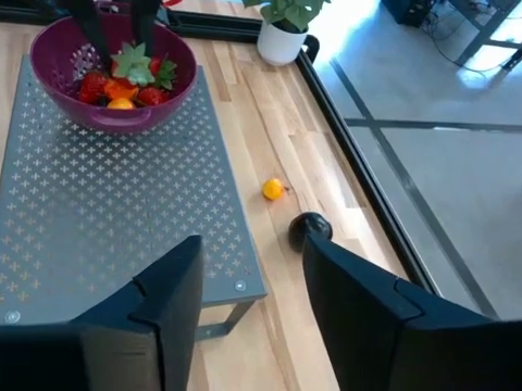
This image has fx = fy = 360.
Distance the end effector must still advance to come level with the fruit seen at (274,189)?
approx. 40.0 centimetres
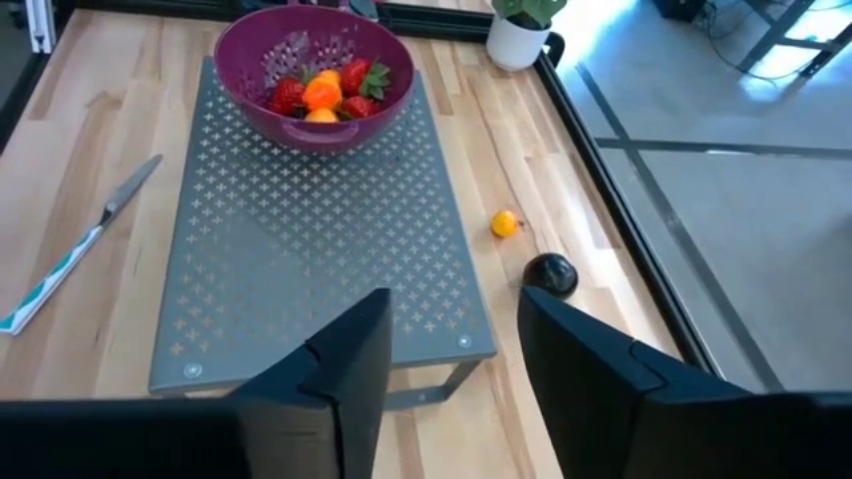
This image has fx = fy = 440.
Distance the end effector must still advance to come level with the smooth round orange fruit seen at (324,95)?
approx. 27.5 centimetres
